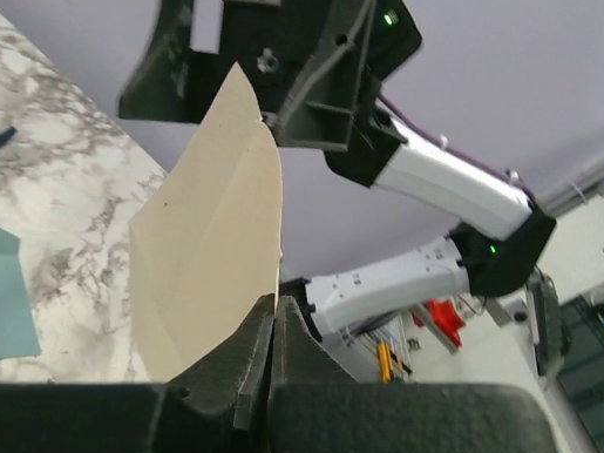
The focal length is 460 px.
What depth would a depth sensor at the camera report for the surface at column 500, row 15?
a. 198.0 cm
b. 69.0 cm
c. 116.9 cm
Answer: b.
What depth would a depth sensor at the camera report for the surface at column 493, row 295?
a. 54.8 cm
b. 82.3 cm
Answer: a.
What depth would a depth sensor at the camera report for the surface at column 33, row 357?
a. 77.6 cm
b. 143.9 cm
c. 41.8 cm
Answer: c.
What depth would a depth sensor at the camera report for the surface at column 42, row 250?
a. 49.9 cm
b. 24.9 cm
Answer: a.
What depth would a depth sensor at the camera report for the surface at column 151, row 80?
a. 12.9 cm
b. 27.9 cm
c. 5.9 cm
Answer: b.
